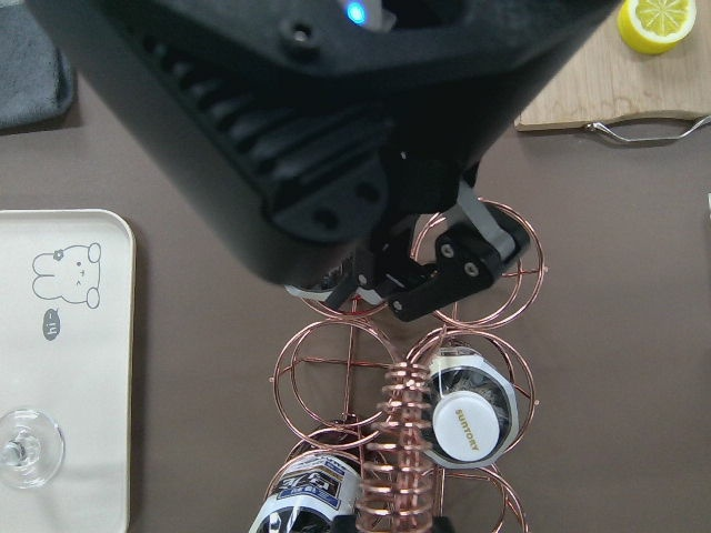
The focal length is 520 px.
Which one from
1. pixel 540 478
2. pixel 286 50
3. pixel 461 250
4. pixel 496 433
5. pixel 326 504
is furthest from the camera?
pixel 540 478

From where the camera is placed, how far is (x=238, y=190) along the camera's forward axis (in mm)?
96

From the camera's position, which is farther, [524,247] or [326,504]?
[326,504]

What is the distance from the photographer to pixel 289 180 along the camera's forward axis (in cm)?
9.4

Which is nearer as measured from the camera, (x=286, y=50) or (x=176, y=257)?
(x=286, y=50)

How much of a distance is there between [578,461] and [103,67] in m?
0.474

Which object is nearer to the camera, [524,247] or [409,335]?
[524,247]

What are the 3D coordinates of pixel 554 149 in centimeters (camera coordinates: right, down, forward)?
(18.0, -10.9, 46.9)

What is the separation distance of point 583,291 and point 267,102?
0.429 meters

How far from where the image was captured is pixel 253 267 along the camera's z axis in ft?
0.362

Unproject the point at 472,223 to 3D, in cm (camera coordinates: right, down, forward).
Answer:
(4.3, -1.7, 19.2)

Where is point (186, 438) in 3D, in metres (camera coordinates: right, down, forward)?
(-0.151, 0.150, 0.458)

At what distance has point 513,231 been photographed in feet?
0.663

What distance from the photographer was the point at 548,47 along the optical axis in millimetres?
110

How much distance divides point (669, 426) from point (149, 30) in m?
0.507

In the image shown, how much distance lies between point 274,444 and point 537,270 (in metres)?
0.278

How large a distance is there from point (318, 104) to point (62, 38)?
47mm

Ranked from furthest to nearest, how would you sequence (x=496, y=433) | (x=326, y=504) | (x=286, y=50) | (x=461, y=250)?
(x=326, y=504) > (x=496, y=433) > (x=461, y=250) > (x=286, y=50)

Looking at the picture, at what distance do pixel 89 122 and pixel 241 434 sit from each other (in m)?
0.321

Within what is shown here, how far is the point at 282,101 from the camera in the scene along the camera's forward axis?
0.093 metres

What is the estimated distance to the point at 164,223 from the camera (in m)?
0.473

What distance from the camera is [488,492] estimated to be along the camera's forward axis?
448mm

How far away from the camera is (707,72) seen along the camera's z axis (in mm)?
460
